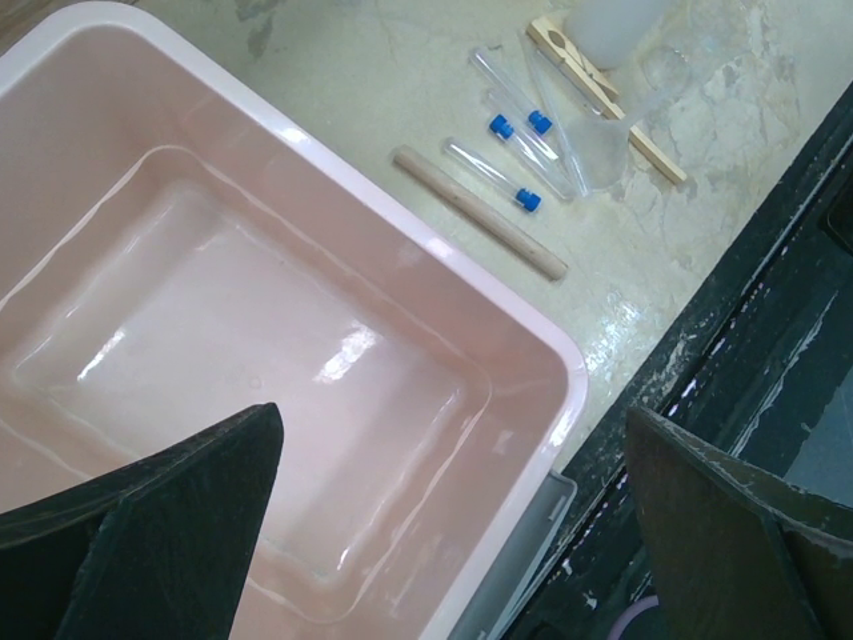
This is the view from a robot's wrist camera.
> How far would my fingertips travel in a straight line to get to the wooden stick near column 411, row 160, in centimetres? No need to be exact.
30 centimetres
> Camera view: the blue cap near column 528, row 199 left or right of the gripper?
Right
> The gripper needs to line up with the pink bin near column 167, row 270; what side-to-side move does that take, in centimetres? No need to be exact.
19 centimetres left
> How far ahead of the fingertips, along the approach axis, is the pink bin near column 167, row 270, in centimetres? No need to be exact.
19 centimetres
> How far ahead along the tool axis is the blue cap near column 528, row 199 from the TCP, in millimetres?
280 millimetres
